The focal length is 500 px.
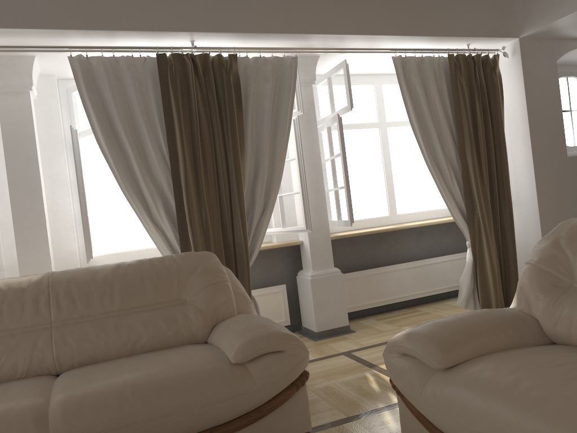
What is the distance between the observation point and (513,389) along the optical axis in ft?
4.85

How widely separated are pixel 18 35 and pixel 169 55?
896 millimetres

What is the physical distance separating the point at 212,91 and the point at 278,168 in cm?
71

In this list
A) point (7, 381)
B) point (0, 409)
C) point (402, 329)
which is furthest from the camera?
point (402, 329)

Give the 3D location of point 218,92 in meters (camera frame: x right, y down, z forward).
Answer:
(-0.48, -0.86, 3.46)

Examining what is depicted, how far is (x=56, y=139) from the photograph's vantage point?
12.4 ft

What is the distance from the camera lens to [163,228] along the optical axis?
334 cm

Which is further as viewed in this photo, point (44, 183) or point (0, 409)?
point (44, 183)

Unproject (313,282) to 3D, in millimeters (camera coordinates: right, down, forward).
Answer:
(199, 537, 4050)

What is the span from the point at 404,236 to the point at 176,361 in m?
3.19

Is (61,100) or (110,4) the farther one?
(61,100)

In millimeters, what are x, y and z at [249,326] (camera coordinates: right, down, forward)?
(-177, 502, 2287)

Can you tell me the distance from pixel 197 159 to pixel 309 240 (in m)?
1.23

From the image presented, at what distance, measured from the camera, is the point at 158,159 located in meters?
3.32

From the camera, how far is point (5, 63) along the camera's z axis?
331 centimetres

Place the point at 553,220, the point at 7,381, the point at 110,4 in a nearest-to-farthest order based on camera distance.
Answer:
1. the point at 7,381
2. the point at 110,4
3. the point at 553,220

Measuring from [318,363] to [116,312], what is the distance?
152 cm

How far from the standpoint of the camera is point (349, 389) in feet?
9.43

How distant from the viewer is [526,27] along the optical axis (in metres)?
4.21

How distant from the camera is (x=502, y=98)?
4.35 metres

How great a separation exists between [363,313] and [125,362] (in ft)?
9.31

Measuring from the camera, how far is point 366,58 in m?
4.37
